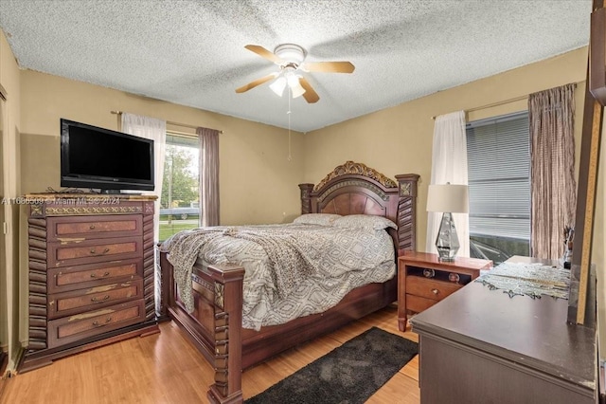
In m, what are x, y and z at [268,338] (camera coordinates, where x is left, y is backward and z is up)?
(0.26, -2.12, -1.04)

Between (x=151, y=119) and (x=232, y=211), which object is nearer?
(x=151, y=119)

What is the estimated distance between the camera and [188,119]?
12.1 ft

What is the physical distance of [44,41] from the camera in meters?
2.22

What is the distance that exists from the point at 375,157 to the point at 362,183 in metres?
0.40

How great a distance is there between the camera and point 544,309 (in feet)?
3.14

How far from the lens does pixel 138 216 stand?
2717mm

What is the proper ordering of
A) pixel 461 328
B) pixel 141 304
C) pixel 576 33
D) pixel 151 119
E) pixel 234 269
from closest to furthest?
pixel 461 328 < pixel 234 269 < pixel 576 33 < pixel 141 304 < pixel 151 119

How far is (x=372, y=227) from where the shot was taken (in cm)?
326

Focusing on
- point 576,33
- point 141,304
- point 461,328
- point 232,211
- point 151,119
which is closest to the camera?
point 461,328

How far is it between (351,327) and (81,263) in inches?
101

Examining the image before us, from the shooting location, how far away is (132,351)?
240 centimetres

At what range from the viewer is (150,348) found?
2.45 meters

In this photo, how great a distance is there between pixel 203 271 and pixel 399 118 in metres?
2.97

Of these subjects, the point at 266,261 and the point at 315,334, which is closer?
the point at 266,261

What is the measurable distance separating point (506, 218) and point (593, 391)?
2.68 m

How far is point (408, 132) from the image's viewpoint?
11.5ft

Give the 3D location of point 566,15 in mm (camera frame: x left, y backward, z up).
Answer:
(-1819, -1916, 1284)

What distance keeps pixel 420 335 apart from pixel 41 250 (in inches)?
111

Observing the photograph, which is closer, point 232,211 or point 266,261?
point 266,261

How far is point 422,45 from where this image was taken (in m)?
2.29

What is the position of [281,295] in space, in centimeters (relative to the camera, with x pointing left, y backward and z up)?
(16, -205, -69)

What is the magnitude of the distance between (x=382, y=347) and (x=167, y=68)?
10.6ft
